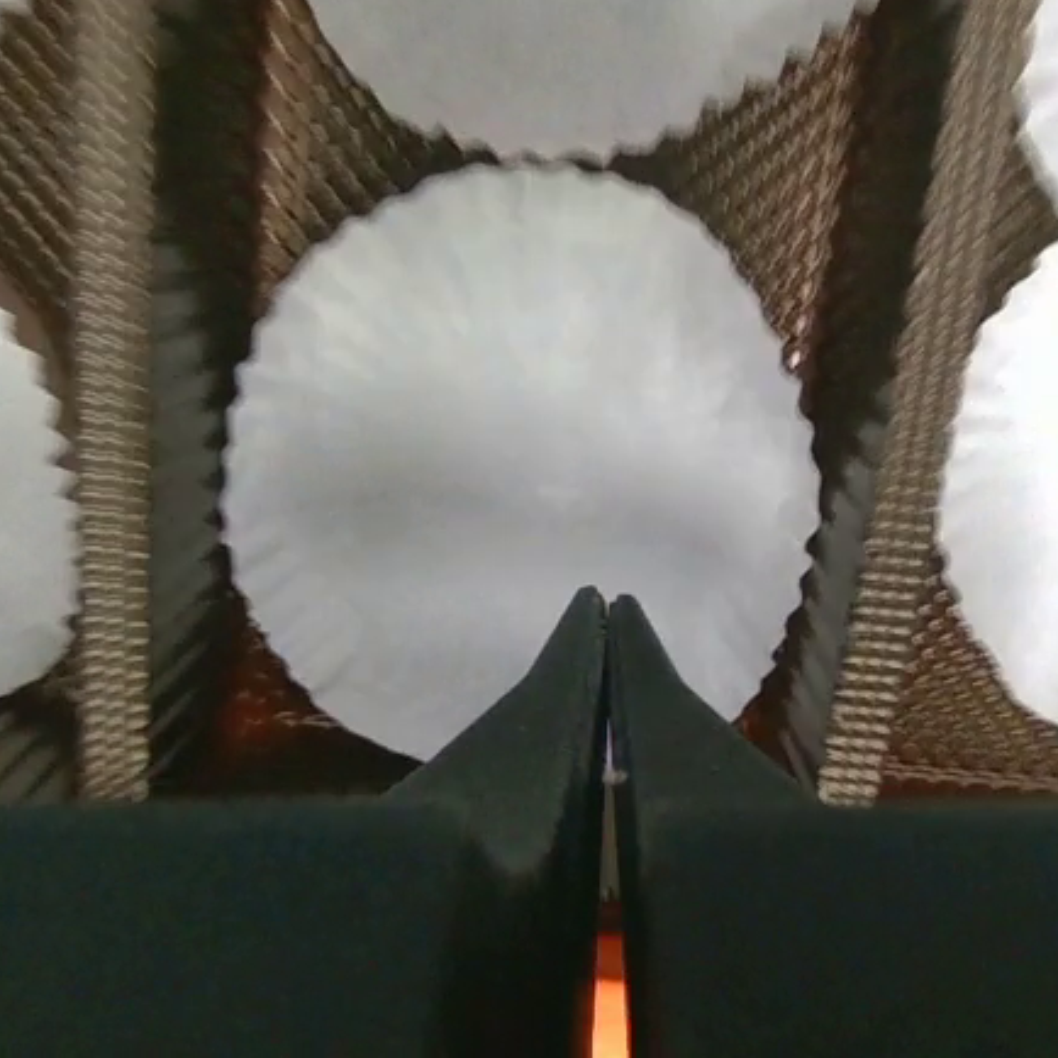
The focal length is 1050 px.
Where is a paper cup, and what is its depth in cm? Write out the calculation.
Position in the image: (525, 435)
Endpoints: (225, 493), (800, 416)
Apparent size = √((800 - 225)² + (493 - 416)²) = 580 px
Actual size ≈ 9.9 cm
Depth = focal length · actual size / apparent size = 1050 · 9.9 / 580 = 17.9 cm
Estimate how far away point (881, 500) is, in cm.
15.8
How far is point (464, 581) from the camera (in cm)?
18.2
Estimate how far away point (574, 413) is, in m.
0.179
